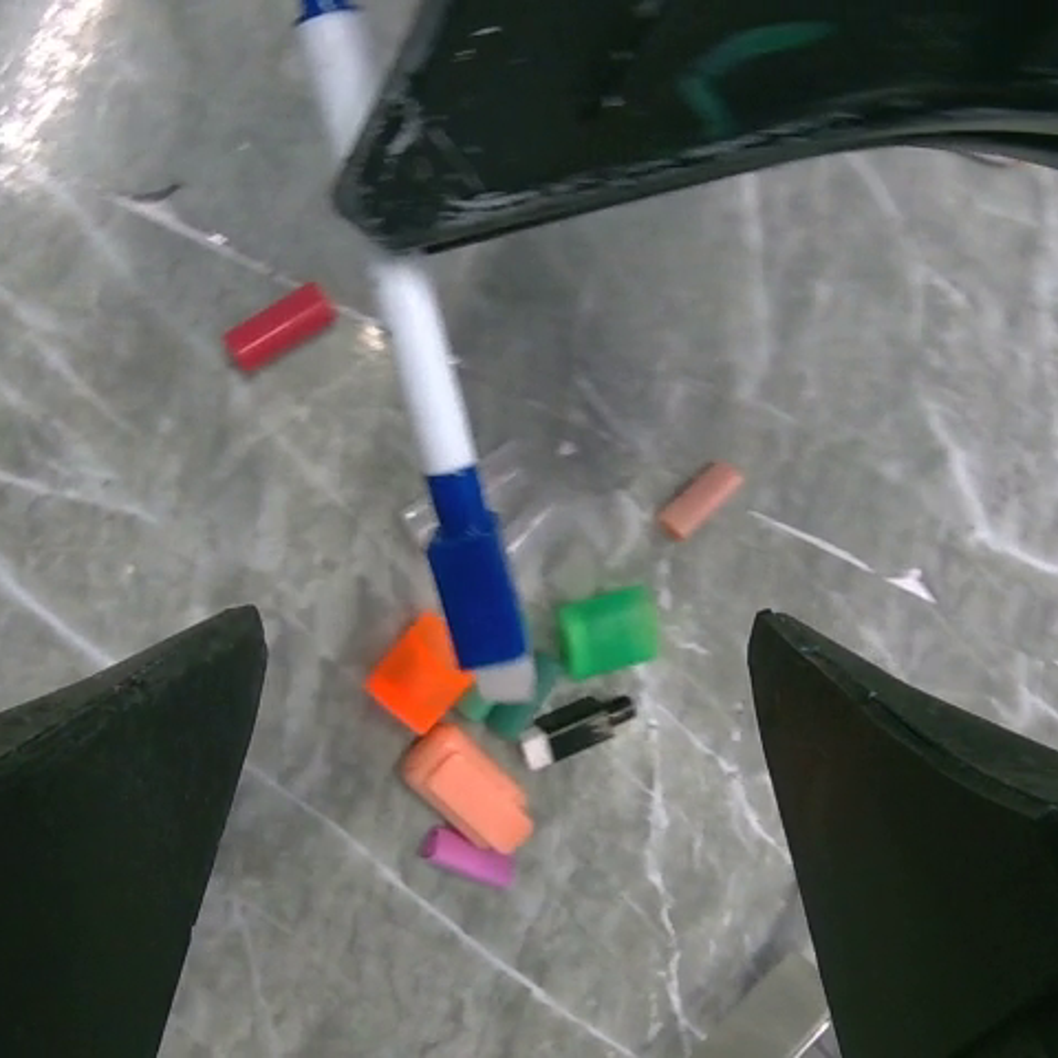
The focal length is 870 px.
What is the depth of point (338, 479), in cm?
25.9
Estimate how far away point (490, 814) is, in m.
0.28
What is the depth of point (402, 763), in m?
0.28
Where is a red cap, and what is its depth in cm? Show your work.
Pixel: (303, 314)
Opposite edges: (231, 358), (327, 299)
Span in pixels = √((327 - 231)² + (358 - 299)²) = 113 px
True span ≈ 3.1 cm
Depth = focal length × true span / span in pixels = 870 × 3.1 / 113 = 23.9 cm
